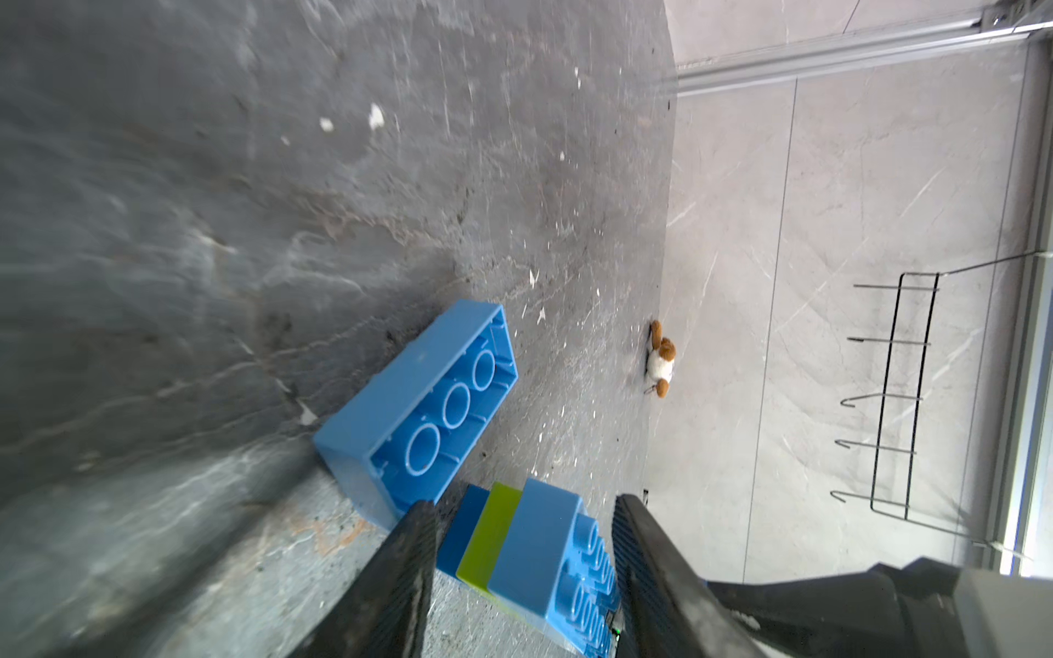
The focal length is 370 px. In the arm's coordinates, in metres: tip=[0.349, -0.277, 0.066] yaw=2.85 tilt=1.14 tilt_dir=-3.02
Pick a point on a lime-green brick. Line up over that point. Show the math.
Lime-green brick: at (495, 519)
Going straight down, the gripper lands at: (444, 496)
Offset right in the image ≈ 0.028 m
Offset up in the image ≈ -0.023 m
Image right, in the arm's axes = (cos(yaw), sin(yaw)) = (cos(2.85), sin(2.85)) = (-0.958, 0.287)
Image up, in the arm's axes = (-sin(yaw), cos(yaw)) = (-0.287, -0.958)
Move = offset right * image right + offset up * image up = 0.028 * (-0.958, 0.287) + (-0.023) * (-0.287, -0.958) = (-0.020, 0.030) m
New position = tip + move = (0.349, -0.277) + (-0.020, 0.030) = (0.329, -0.247) m
Length of the move = sqrt((-0.020)^2 + 0.030^2) = 0.036 m
Lined up already (within 0.02 m)? 0.036 >= 0.02, so no
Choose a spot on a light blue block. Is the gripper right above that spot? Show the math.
Light blue block: at (400, 437)
Going straight down, the gripper lands at: (444, 496)
Offset right in the image ≈ -0.014 m
Offset up in the image ≈ 0.021 m
Image right, in the arm's axes = (cos(yaw), sin(yaw)) = (cos(2.85), sin(2.85)) = (-0.958, 0.287)
Image up, in the arm's axes = (-sin(yaw), cos(yaw)) = (-0.287, -0.958)
Move = offset right * image right + offset up * image up = -0.014 * (-0.958, 0.287) + 0.021 * (-0.287, -0.958) = (0.007, -0.024) m
New position = tip + move = (0.349, -0.277) + (0.007, -0.024) = (0.356, -0.301) m
Length of the move = sqrt(0.007^2 + (-0.024)^2) = 0.025 m
Lined up (within 0.02 m)? 0.025 >= 0.02, so no
